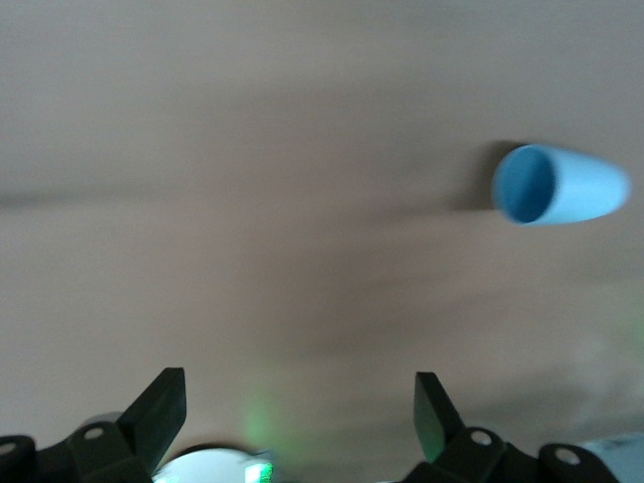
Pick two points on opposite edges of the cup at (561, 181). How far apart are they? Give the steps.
True size ≈ 7.2 cm
Endpoints: (561, 149), (561, 223)
Size in pixels = 223 − 149 = 74 px
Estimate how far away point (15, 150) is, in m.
0.319
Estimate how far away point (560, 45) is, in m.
0.347
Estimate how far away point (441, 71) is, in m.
0.342
